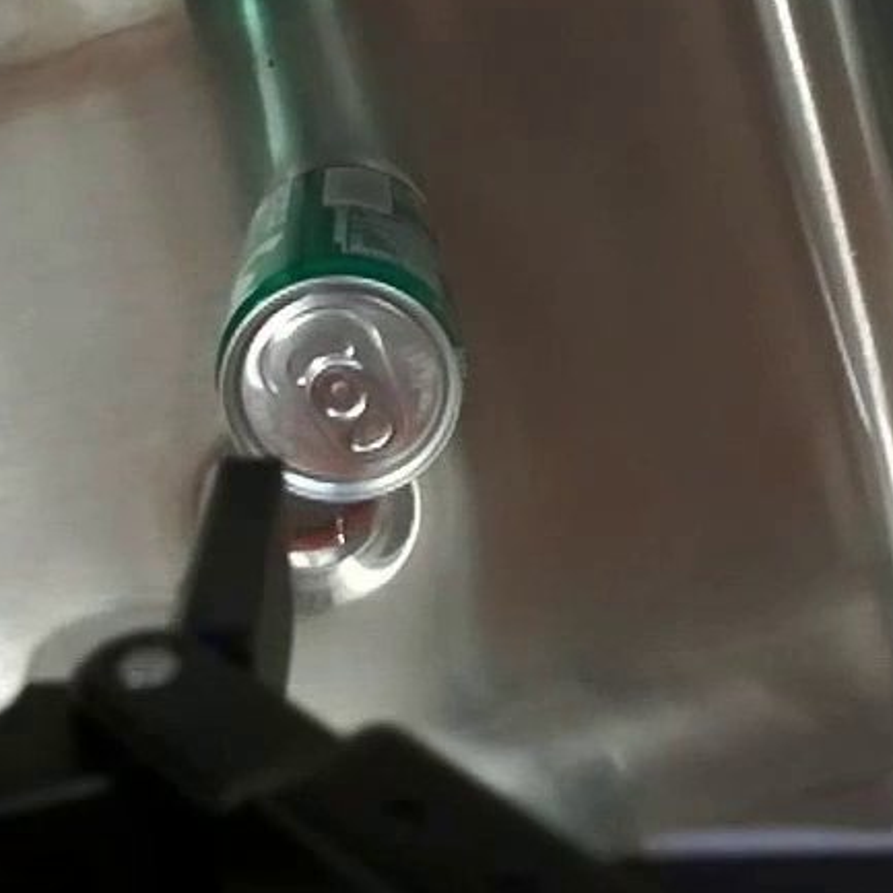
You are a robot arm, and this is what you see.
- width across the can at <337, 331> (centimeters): 5.2
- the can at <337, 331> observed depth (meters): 0.330
